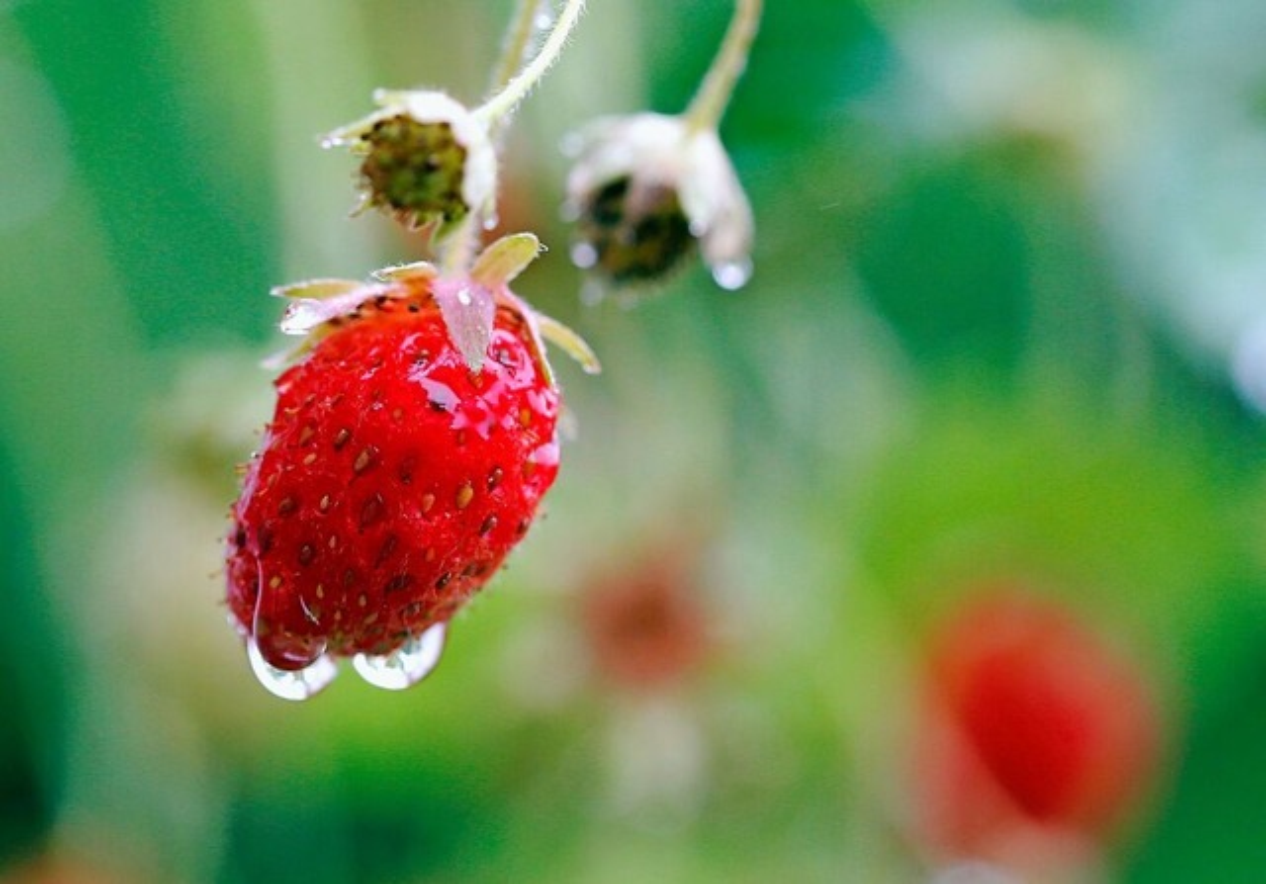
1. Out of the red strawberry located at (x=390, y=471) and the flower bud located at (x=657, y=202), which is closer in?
The red strawberry.
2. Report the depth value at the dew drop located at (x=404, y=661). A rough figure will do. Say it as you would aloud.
Four inches.
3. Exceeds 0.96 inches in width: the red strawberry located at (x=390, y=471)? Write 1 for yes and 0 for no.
0
